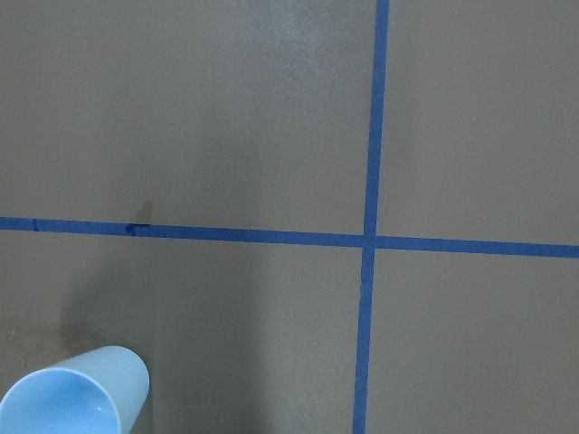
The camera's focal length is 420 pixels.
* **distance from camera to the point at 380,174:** 33.2 cm
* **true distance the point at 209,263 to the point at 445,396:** 21.5 cm
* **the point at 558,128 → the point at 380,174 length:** 14.7 cm
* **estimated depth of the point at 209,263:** 33.2 cm
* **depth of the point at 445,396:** 33.0 cm
